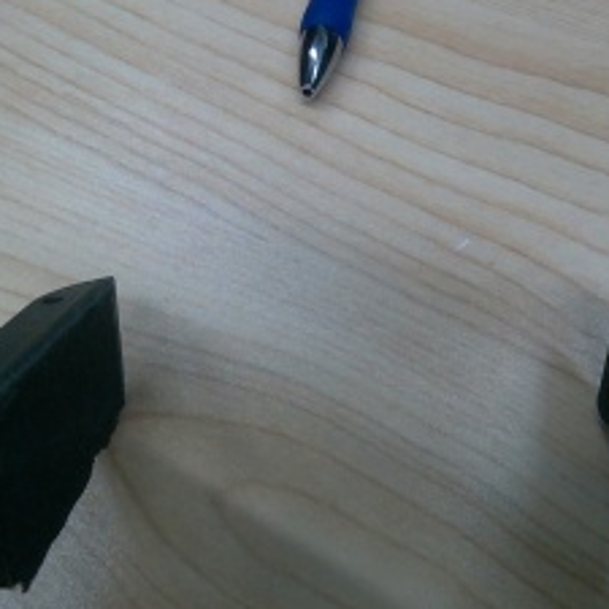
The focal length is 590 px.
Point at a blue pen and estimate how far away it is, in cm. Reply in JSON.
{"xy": [328, 17], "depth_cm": 13.1}
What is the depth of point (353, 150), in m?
0.127
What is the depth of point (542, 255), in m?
0.116
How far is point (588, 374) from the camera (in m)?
0.107
